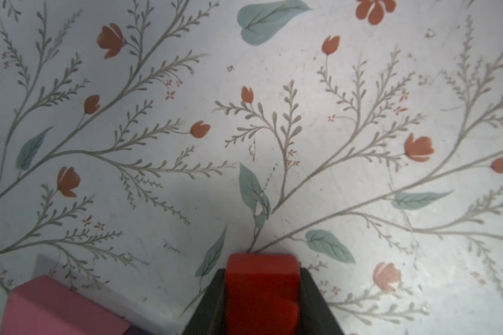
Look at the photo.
How much should the end effector move right or left, up or down, and forward or back to get to the pink block located at <55, 311>? 10.0 cm to the left; 2.1 cm down; 0.1 cm back
How far is the red building block located at <262, 297> from the end effector fingertips? 1.3 cm
